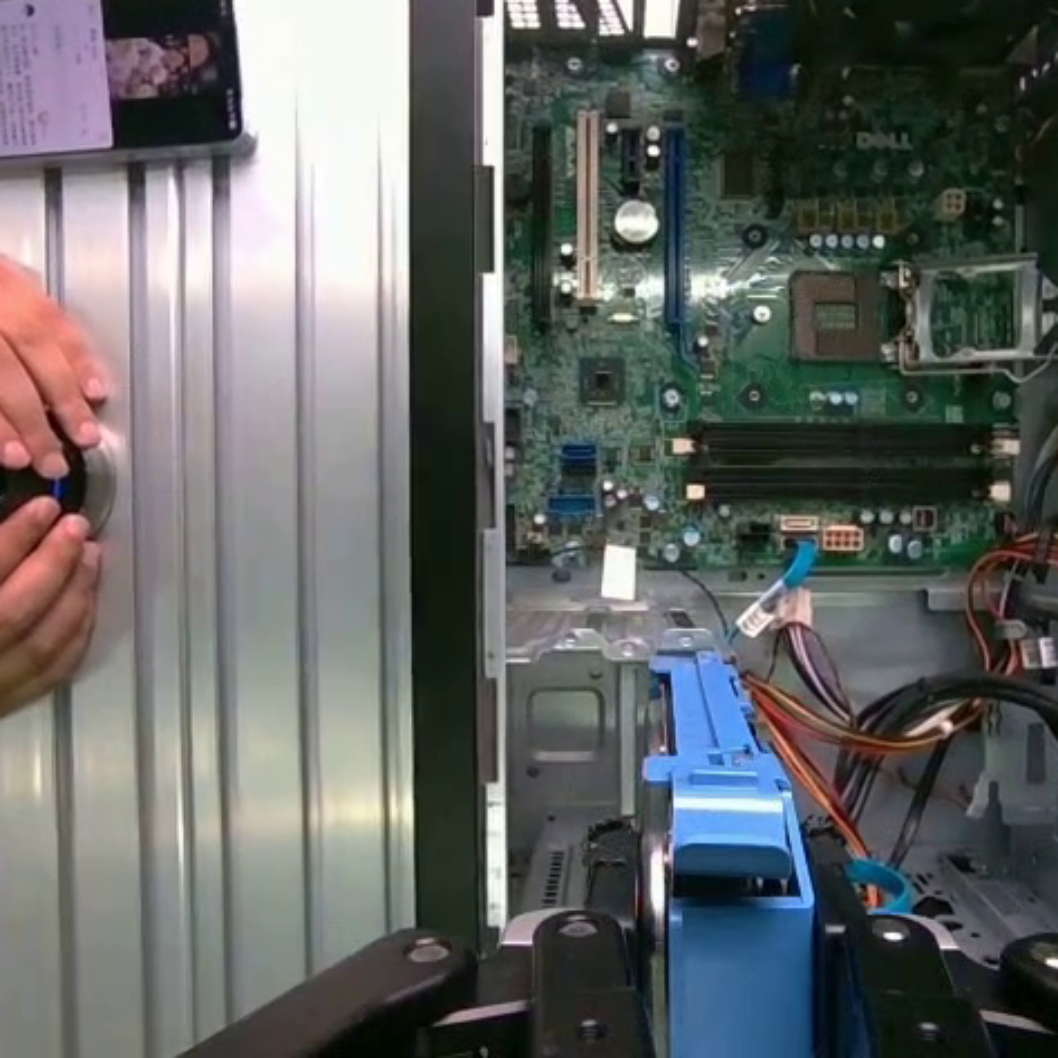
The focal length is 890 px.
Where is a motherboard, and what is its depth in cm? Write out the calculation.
Position in the image: (721, 399)
Edge pixels: (759, 565), (765, 64)
Apparent size = sqrt((765 - 759)^2 + (565 - 64)^2) = 501 px
True size: about 22.8 cm
Depth = focal length * true size / apparent size = 890 * 22.8 / 501 = 40.5 cm
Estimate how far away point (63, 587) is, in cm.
39.9
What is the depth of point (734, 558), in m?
0.42
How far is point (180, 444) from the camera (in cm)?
42.4
